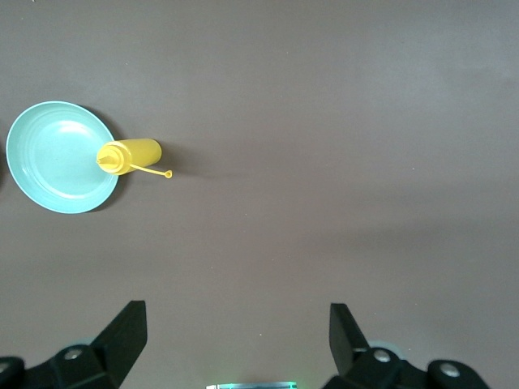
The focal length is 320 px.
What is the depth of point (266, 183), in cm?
58.5
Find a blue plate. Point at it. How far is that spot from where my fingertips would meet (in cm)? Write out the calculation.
Where the fingertips would meet: pixel (240, 310), depth ≈ 16.4 cm
Blue plate: pixel (57, 138), depth ≈ 56.1 cm
Forward = object depth − fingertip depth = 56.1 − 16.4 = 39.7 cm
Right of the fingertips ≈ -35.8 cm
Down from the fingertips ≈ -16.4 cm
Distance = √(forward² + right² + down²) = √(39.7² + (-35.8)² + (-16.4)²) = 55.9 cm
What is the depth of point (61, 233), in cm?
60.8
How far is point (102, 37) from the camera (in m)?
0.53
